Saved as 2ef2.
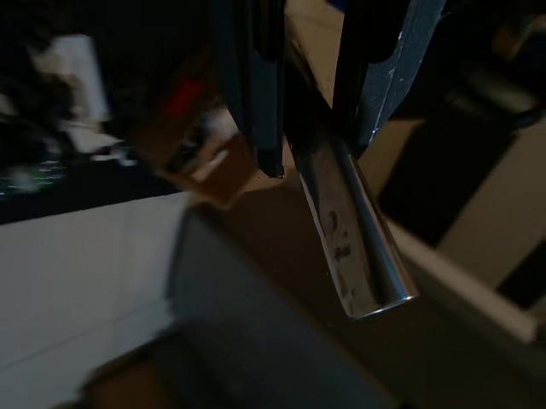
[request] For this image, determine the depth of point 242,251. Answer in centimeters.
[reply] 86.2 centimeters
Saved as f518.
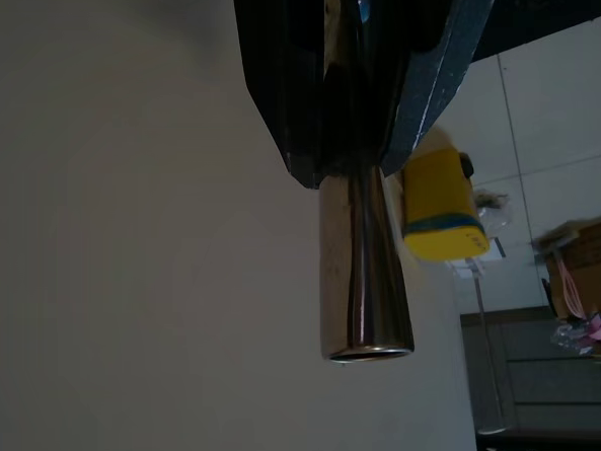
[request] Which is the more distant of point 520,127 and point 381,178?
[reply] Point 520,127
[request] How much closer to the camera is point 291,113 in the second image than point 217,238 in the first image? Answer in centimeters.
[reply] 79.3 centimeters
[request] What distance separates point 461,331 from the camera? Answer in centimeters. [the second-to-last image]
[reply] 90.3 centimeters
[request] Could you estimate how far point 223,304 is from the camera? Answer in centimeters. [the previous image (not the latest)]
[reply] 89.4 centimeters
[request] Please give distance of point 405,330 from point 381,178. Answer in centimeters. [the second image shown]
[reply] 3.0 centimeters
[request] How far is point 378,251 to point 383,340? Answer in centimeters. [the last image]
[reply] 1.6 centimeters
